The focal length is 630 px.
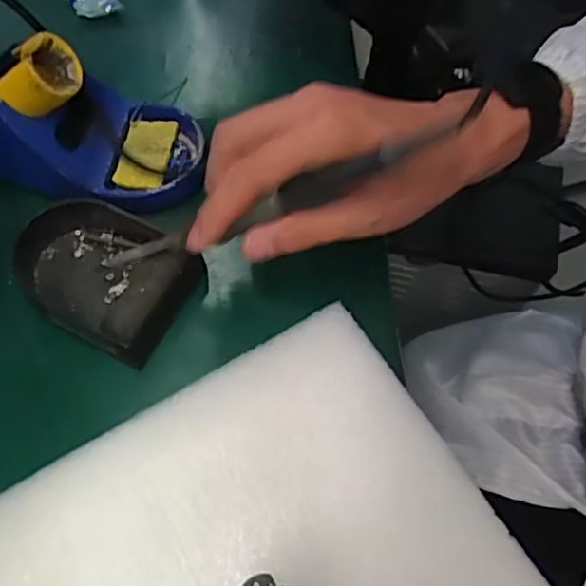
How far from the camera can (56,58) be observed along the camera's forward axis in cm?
36.8

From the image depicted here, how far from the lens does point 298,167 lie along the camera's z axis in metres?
0.303

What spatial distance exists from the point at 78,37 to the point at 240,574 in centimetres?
41.8

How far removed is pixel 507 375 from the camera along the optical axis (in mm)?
486

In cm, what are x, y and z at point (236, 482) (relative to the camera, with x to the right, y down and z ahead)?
(-2.7, 9.1, 29.9)

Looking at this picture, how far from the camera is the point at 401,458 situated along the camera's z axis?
0.305 meters

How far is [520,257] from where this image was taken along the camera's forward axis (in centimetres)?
68.3

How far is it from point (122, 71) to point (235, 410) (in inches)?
12.69

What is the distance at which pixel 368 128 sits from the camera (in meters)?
0.302

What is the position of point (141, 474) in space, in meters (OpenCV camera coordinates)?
(-0.073, 0.088, 0.301)

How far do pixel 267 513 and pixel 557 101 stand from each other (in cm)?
27.0

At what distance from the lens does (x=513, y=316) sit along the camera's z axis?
0.582 m

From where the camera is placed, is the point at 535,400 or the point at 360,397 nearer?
the point at 360,397

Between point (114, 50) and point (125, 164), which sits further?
point (114, 50)

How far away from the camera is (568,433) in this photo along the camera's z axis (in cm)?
46.2

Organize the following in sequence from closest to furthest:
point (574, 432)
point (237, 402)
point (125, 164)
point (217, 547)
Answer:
point (217, 547), point (237, 402), point (125, 164), point (574, 432)

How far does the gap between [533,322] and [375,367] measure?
0.951 ft

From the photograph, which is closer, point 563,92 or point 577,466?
point 563,92

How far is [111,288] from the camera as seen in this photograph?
38.0 centimetres

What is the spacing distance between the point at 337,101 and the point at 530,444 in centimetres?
29.0

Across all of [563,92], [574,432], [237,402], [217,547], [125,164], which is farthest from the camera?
[574,432]

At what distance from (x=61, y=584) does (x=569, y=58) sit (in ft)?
1.259

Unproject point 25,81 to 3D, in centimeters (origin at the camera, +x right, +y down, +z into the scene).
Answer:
(-14.9, -11.8, 35.0)
